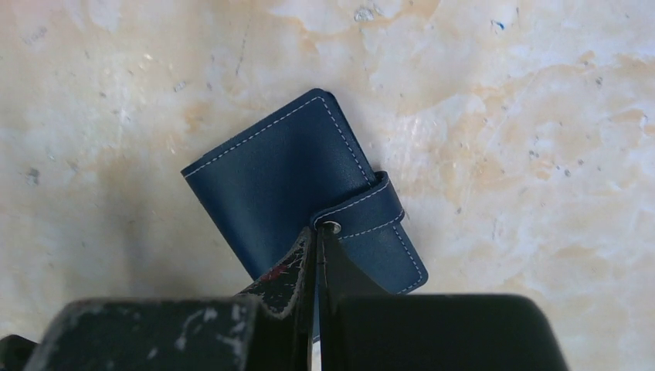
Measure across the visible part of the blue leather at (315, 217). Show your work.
Real size ~ 7.9 cm
Endpoints: (244, 266), (383, 172)
Apparent size = sqrt((383 - 244)**2 + (266 - 172)**2) = 168 px
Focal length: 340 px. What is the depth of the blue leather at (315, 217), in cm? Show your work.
Depth = focal length * real size / apparent size = 340 * 7.9 / 168 = 16.0 cm
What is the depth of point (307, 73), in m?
0.147
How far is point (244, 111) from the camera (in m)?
0.151
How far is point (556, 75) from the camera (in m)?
0.148
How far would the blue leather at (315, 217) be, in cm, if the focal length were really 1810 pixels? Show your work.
Depth = focal length * real size / apparent size = 1810 * 7.9 / 168 = 85.1 cm
